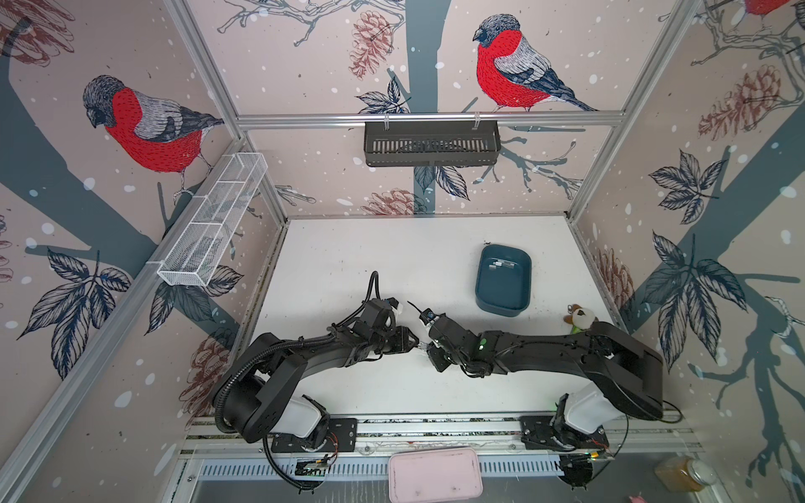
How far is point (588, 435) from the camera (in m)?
0.617
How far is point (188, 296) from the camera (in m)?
0.779
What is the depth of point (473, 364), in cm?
63.1
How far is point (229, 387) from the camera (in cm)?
40.8
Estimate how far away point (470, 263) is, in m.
1.084
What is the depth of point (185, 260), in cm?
70.8
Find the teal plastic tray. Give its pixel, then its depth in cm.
(503, 275), 104.8 cm
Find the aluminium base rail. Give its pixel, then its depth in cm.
(513, 446), 73.0 cm
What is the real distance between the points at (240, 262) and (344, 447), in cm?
64.8
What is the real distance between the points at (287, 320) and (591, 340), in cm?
83.5
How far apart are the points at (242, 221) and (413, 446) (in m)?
0.713
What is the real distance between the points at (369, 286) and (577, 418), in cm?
51.3
